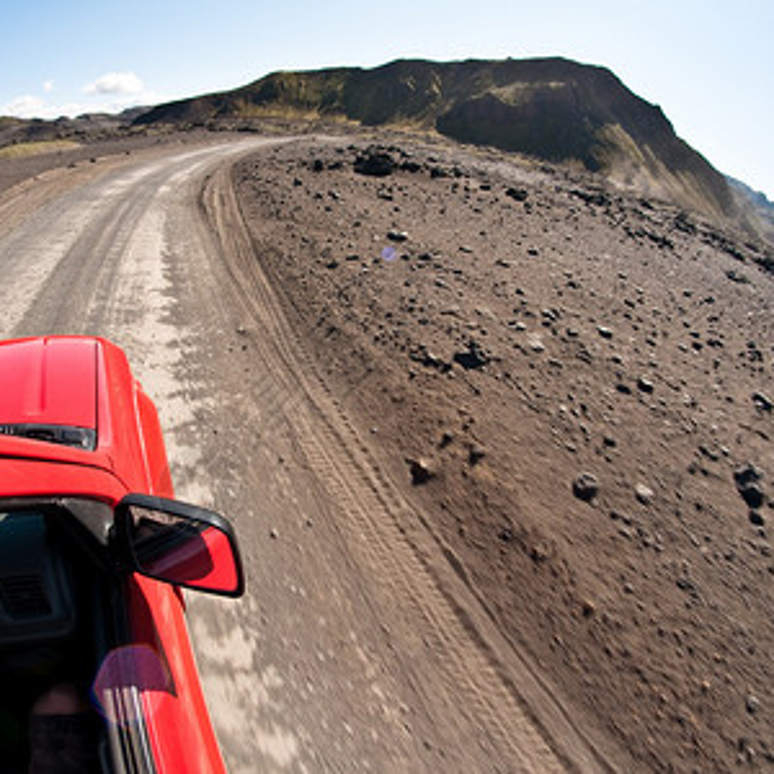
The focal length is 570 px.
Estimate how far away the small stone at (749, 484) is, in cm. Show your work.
Opposite edges: (744, 466), (758, 508)
True size ≈ 31.0 cm
Size in pixels = √((758 - 744)² + (508 - 466)²) = 44 px
Depth = focal length × true size / size in pixels = 570 × 31.0 / 44 = 401.6 cm
